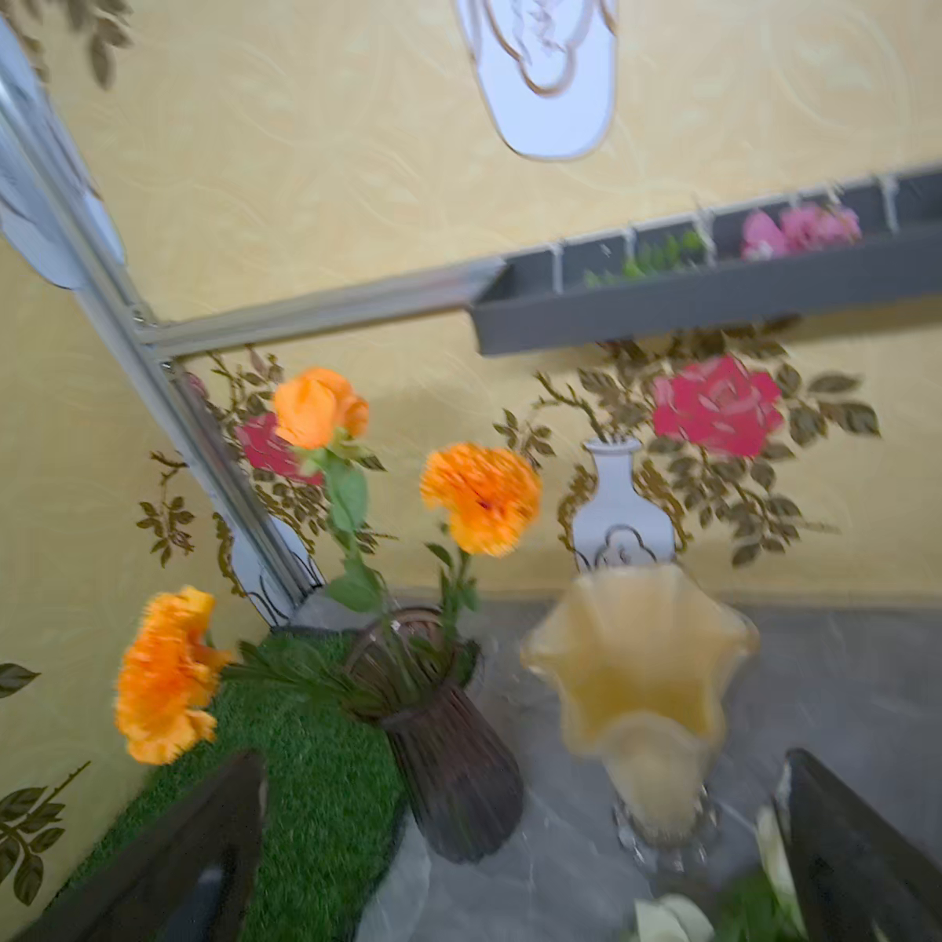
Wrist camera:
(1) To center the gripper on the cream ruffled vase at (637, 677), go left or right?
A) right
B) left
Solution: A)
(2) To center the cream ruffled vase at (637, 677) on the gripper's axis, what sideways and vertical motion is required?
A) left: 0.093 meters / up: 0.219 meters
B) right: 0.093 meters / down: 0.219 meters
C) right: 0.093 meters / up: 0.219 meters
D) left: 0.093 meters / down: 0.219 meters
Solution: B)
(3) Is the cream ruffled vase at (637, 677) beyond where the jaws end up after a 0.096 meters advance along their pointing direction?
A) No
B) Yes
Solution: B)
